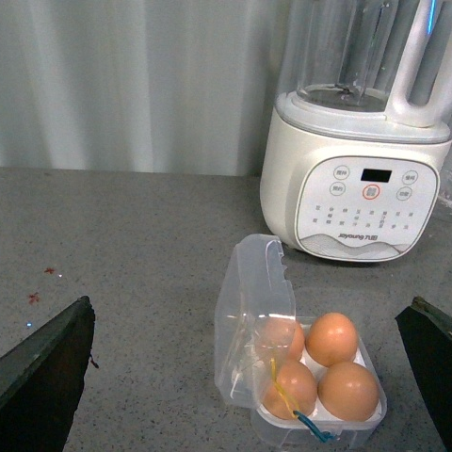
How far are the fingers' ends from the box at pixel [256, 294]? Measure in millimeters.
Something like 132 mm.
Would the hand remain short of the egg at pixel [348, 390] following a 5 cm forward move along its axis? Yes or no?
yes
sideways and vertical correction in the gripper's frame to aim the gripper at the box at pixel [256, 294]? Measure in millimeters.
The sideways and vertical offset from the gripper's axis to the box at pixel [256, 294] is 18 mm right and 79 mm down.
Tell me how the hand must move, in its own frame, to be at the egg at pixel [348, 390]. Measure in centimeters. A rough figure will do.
Move the gripper 9 cm right, 17 cm down and 10 cm forward.
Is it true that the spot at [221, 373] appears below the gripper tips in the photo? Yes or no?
Yes.
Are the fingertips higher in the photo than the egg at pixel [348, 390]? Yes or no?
Yes.
